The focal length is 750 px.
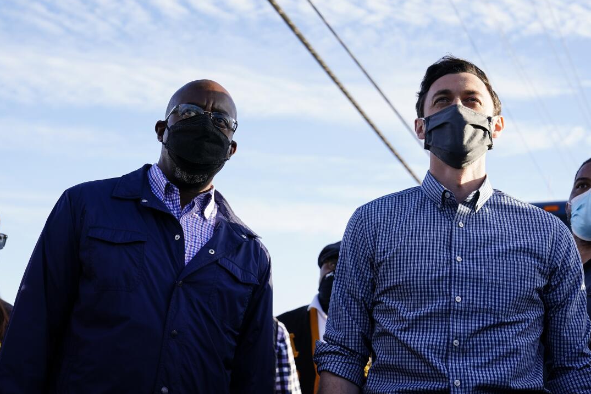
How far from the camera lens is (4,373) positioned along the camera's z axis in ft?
9.52

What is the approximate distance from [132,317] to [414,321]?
1.15 meters

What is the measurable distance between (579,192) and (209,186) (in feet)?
8.92

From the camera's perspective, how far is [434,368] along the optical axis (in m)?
2.98

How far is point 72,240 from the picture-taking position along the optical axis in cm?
316

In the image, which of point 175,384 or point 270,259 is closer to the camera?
point 175,384

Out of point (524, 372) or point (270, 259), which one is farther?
point (270, 259)

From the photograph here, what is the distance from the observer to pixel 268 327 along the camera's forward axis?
343 centimetres

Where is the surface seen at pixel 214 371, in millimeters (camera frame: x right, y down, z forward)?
(-339, 733, 3151)

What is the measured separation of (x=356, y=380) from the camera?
126 inches

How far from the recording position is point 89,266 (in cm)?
311

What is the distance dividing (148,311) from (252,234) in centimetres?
72

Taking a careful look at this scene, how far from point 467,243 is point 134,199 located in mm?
1473

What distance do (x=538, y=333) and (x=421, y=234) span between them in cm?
63

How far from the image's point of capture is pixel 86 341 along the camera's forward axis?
3.01 m

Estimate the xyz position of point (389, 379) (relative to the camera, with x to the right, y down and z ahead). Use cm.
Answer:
(39, 75, 311)

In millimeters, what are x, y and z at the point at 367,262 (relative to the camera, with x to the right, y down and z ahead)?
(318, 289, 3320)

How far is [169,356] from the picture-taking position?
3054 mm

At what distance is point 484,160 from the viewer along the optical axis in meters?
3.54

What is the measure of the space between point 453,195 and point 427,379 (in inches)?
33.1

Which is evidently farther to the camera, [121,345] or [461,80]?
[461,80]
